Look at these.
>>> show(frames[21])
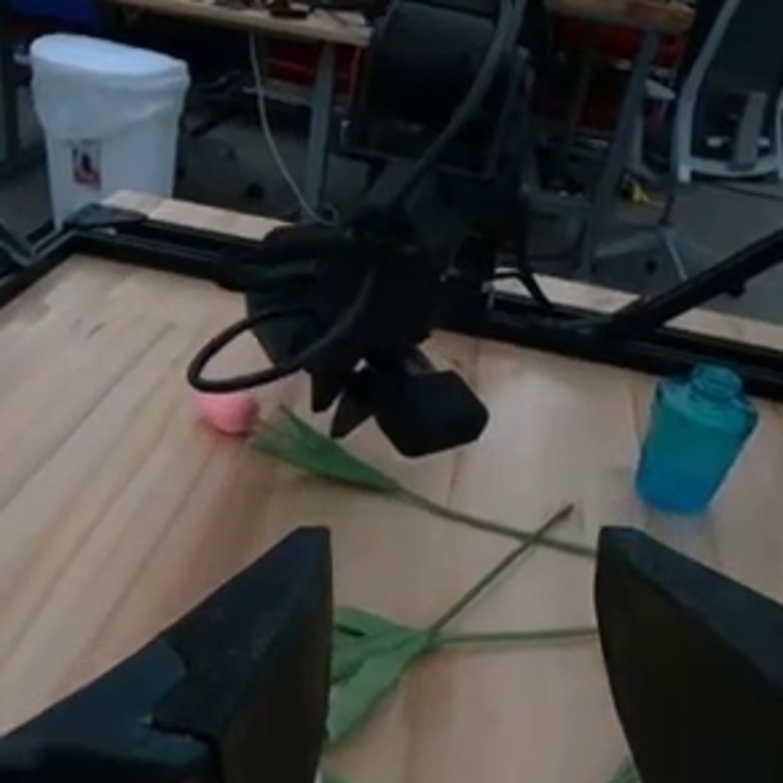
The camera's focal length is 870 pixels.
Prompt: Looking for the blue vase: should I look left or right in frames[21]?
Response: right

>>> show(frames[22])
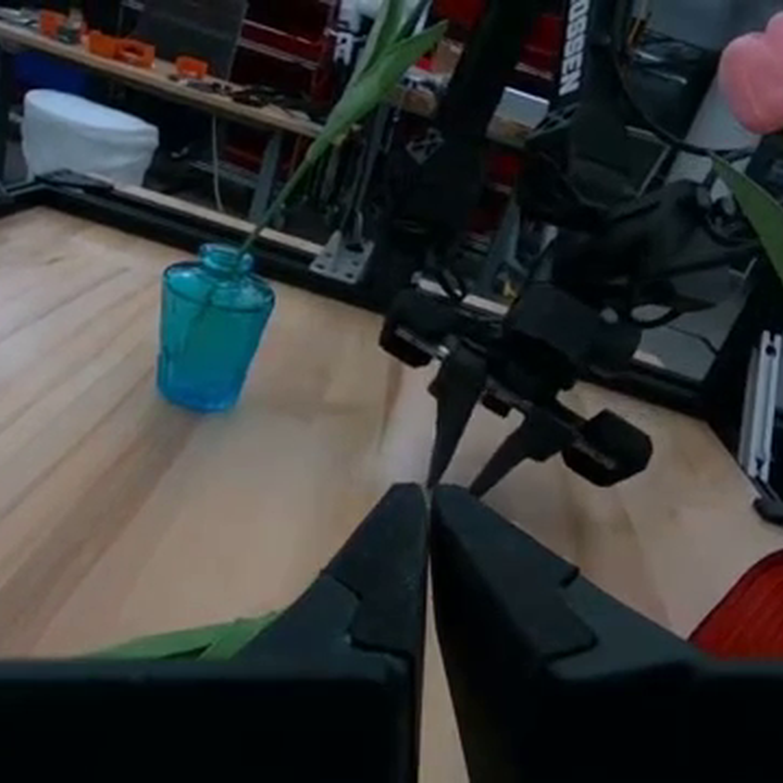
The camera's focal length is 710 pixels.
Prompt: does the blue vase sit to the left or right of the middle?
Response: left

